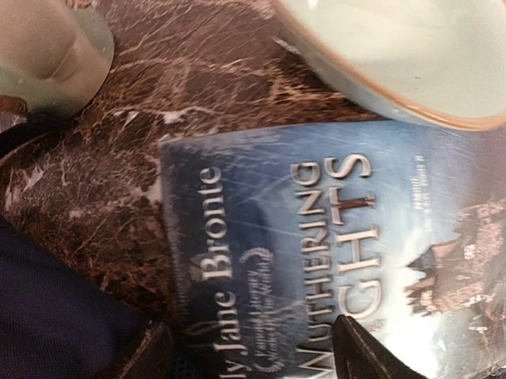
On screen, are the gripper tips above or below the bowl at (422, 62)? below
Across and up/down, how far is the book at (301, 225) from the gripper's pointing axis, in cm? right: 1.8 centimetres; up: 3.4 centimetres
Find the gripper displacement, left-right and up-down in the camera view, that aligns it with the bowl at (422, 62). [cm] right: 7.8 centimetres; up: 10.1 centimetres
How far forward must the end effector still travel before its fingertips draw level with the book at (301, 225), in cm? 2.4 centimetres
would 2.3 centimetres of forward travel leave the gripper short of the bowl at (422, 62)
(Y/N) Y
